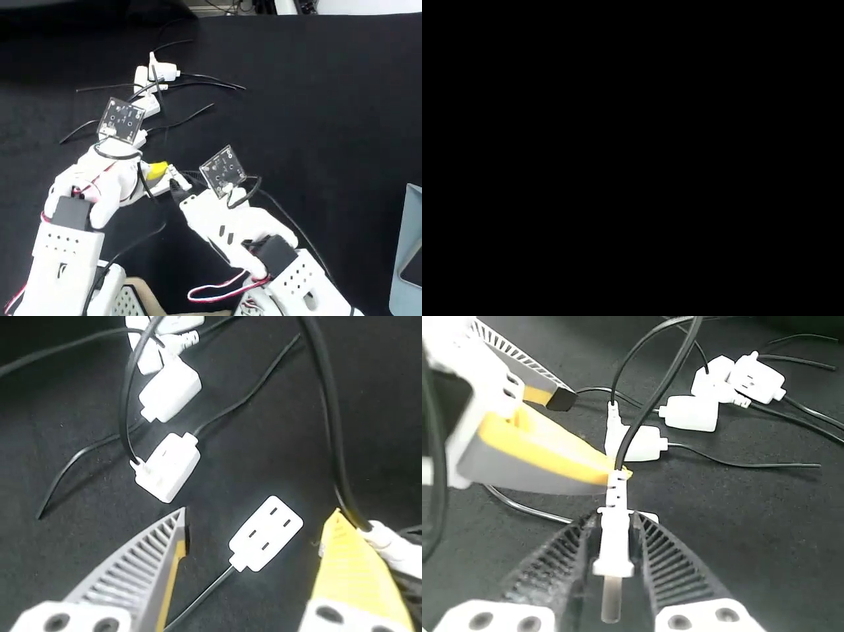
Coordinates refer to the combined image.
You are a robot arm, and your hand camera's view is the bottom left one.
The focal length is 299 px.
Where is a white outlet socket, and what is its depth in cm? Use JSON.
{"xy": [265, 524], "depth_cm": 21.3}
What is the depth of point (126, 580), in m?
0.088
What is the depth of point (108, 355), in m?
0.288
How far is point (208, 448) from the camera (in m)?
0.249
